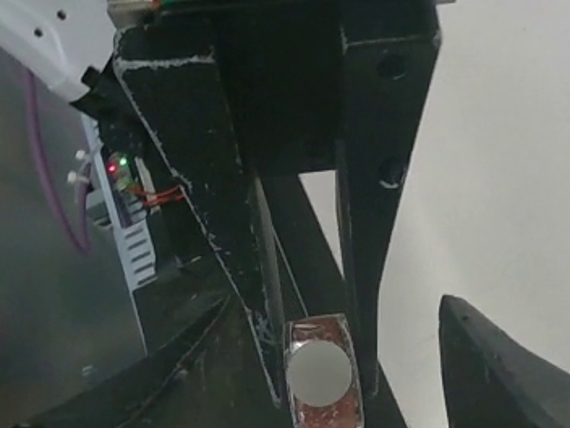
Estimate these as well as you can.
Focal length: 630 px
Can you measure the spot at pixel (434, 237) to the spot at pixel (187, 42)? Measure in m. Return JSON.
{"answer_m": 0.375}
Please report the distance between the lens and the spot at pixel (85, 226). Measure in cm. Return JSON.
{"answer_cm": 56.8}
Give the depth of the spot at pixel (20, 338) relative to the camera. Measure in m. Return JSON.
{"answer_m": 0.544}
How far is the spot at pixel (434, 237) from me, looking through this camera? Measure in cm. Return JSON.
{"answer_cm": 48.1}
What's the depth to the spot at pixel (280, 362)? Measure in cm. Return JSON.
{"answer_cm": 19.1}
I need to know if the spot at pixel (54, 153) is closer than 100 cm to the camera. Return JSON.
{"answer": true}
